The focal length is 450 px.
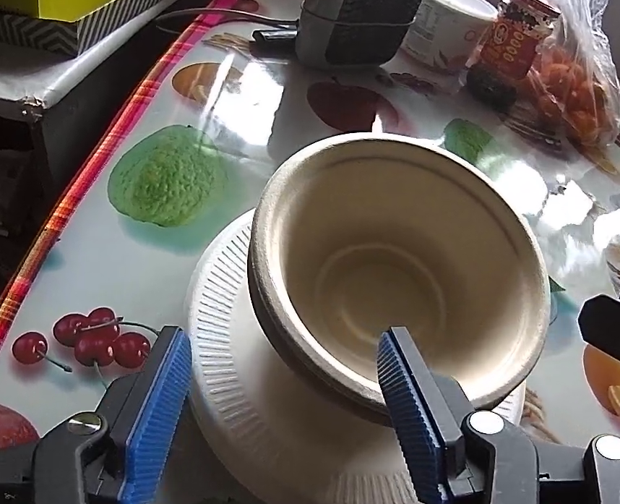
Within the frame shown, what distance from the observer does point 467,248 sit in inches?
8.31

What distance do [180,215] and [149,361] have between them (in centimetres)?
16.2

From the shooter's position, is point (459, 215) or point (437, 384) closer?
point (437, 384)

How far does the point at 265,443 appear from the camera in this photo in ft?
0.54

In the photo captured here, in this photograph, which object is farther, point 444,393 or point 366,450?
point 366,450

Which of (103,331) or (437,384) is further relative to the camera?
(103,331)

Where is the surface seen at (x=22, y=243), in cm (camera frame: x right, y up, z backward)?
(-38.0, 0.6, -50.2)

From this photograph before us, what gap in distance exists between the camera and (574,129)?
450 millimetres

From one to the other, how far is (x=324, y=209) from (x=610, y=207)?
0.37 m

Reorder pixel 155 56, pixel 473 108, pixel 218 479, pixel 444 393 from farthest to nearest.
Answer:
1. pixel 155 56
2. pixel 473 108
3. pixel 218 479
4. pixel 444 393

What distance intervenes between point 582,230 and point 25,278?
0.43 m

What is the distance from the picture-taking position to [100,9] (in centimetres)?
33.8

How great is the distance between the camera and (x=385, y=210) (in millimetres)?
217

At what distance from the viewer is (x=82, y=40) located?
33.5cm

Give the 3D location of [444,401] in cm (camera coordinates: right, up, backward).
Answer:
(2.9, -3.3, -9.0)

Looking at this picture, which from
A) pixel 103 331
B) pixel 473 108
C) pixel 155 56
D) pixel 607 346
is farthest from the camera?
pixel 155 56

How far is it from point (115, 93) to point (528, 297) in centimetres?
47.2

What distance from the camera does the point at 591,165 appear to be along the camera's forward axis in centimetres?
44.0

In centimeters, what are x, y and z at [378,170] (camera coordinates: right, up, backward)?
(3.3, 3.9, -20.9)

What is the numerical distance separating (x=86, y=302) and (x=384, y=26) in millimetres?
339

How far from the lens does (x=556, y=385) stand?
24.1cm

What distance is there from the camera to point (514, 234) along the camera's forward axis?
195mm

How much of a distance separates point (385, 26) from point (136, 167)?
0.26 meters
